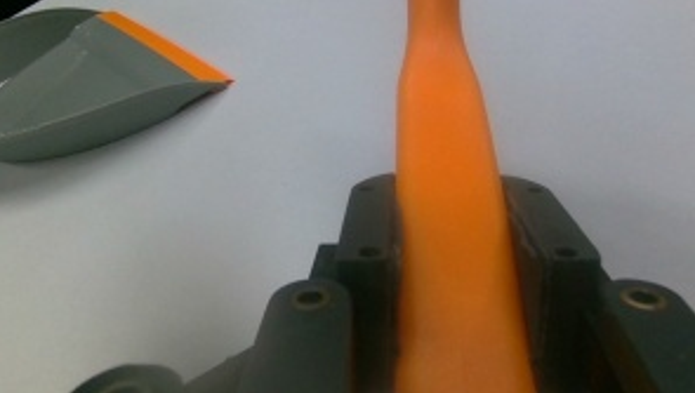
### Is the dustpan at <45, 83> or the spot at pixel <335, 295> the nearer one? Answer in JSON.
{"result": "spot at pixel <335, 295>"}

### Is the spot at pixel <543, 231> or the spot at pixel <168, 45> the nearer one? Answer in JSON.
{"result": "spot at pixel <543, 231>"}

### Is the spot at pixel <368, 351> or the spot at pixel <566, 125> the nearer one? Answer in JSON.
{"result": "spot at pixel <368, 351>"}

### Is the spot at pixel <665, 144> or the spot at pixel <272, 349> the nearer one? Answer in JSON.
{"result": "spot at pixel <272, 349>"}

